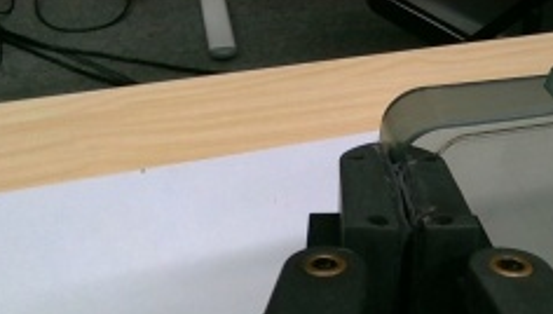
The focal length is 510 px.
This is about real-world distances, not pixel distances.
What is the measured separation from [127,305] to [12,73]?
4.159ft

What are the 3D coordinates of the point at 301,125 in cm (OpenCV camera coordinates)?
(1.8, -2.2, 35.7)

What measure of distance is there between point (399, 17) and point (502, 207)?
0.787 meters

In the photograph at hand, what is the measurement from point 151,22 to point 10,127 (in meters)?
1.207

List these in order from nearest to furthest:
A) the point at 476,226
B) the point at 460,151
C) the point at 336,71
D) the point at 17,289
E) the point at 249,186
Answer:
1. the point at 476,226
2. the point at 460,151
3. the point at 17,289
4. the point at 249,186
5. the point at 336,71

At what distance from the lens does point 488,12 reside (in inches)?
31.74

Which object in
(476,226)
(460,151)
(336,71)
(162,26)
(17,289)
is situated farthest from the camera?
(162,26)

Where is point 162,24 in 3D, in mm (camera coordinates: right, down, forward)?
(-306, -363, 1496)

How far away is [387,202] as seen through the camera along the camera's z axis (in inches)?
3.49

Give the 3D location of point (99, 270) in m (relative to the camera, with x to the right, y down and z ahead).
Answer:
(-0.086, 0.056, 0.262)

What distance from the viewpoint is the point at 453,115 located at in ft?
0.330

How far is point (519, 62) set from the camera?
403mm

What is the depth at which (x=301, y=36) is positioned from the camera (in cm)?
147.3

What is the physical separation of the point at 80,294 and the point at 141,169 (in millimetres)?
79

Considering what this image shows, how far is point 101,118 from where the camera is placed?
1.191ft

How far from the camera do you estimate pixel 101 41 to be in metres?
1.445

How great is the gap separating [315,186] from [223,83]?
0.428 ft

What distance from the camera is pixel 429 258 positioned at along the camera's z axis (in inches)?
3.11

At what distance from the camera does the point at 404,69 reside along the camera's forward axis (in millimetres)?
396

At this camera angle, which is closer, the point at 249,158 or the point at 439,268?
the point at 439,268

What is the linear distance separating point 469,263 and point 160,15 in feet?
5.075

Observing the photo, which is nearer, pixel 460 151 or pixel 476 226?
pixel 476 226

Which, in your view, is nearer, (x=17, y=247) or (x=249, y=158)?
(x=17, y=247)
